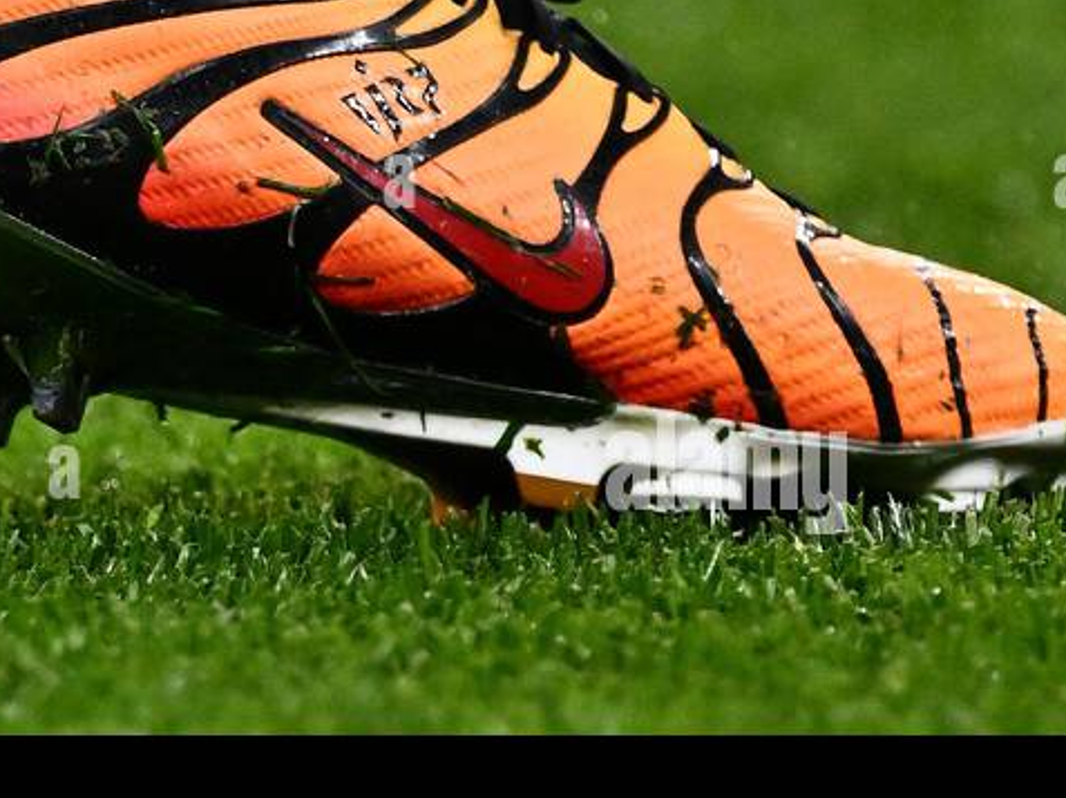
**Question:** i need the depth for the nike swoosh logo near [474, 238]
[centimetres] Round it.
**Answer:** It's roughly 95 cm from the lens.

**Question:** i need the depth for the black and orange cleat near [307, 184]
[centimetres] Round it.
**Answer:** It's roughly 94 cm from the lens.

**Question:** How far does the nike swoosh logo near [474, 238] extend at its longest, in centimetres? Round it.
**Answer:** I'd guess 8 cm.

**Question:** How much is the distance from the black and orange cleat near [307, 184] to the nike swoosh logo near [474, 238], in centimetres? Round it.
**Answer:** Straight line: 3 cm.

